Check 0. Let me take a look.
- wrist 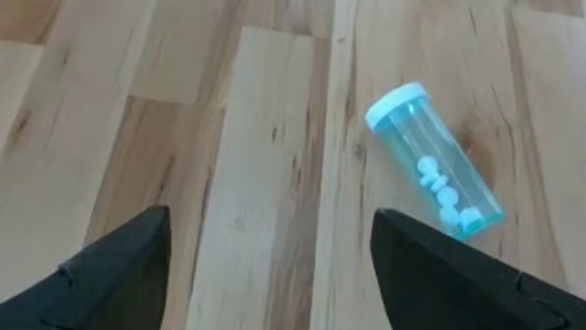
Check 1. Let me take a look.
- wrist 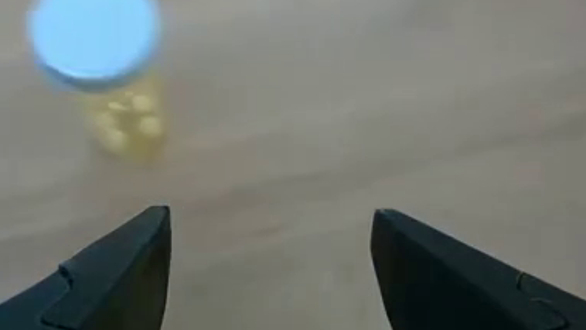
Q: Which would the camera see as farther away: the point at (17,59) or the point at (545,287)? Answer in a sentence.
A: It's the point at (17,59).
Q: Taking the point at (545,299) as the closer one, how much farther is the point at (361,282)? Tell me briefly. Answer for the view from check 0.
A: Approximately 12.2 cm.
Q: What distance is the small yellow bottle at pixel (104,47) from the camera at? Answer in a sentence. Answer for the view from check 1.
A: I'd say 9.5 cm.
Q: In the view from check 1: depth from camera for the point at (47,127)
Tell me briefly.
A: Depth: 15.1 cm.
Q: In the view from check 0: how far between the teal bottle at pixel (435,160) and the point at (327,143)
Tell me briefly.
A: Roughly 4.4 cm.
